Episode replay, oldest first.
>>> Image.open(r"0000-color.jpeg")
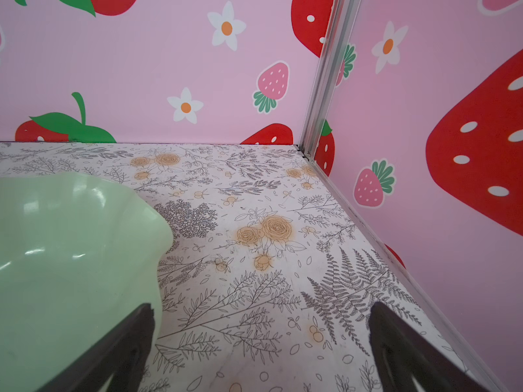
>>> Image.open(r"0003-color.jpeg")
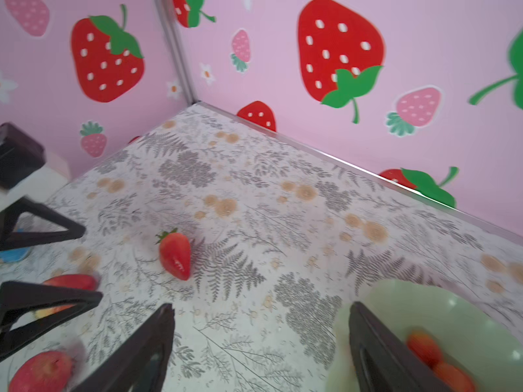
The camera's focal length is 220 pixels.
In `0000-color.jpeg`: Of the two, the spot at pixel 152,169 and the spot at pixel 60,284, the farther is the spot at pixel 152,169.
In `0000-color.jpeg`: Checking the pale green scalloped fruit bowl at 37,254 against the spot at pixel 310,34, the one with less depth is the pale green scalloped fruit bowl at 37,254.
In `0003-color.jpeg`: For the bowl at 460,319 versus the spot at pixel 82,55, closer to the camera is the bowl at 460,319.
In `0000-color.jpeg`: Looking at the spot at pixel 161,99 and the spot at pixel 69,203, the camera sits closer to the spot at pixel 69,203.
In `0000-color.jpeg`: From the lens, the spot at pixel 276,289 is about 225 mm away.
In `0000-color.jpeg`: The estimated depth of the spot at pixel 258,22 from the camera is 376 mm.
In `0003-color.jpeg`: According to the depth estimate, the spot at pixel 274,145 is 575 mm from the camera.
